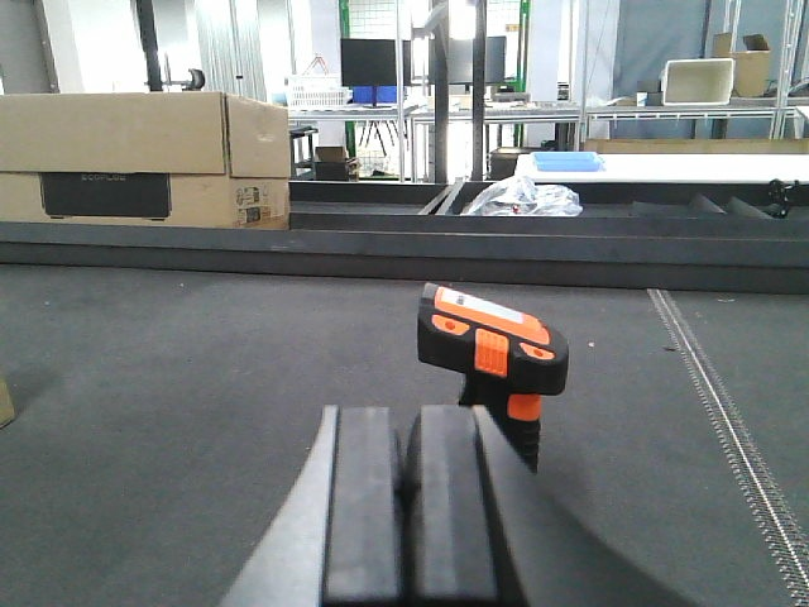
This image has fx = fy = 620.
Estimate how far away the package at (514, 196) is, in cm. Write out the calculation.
True size ≈ 27.0 cm
Edges: (478, 196), (577, 196)
Apparent size = 577 − 478 = 99 px
Depth = focal length × true size / apparent size = 620 × 27.0 / 99 = 169.1 cm
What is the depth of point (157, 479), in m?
0.54
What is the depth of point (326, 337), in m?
0.80
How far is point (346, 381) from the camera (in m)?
0.69
